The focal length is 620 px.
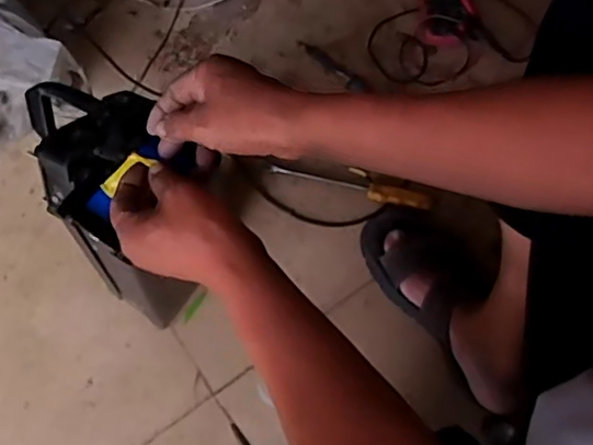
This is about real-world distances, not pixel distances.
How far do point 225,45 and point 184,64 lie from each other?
0.078m

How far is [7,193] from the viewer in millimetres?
854

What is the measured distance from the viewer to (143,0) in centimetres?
99.4

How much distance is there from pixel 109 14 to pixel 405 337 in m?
0.678

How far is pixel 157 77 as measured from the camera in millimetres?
942

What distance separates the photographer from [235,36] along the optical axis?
100.4cm

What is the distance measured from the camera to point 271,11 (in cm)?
102.7

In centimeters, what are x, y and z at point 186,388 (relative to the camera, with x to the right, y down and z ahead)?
(-13.9, 20.4, 79.3)

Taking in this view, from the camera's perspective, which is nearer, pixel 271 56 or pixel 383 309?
pixel 383 309

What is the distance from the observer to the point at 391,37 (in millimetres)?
1021

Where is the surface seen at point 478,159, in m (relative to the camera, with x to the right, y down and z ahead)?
(0.122, -0.044, 0.425)

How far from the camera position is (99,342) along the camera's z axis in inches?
31.94

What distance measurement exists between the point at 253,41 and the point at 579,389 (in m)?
0.805

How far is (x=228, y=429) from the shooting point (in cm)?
77.6

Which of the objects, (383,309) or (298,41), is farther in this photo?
(298,41)

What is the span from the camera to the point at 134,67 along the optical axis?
947 mm

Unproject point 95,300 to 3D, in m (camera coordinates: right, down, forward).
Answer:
(-0.267, 0.100, 0.826)

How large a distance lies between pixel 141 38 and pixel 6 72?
0.285 m

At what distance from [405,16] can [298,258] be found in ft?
1.517

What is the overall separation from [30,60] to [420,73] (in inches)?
23.39
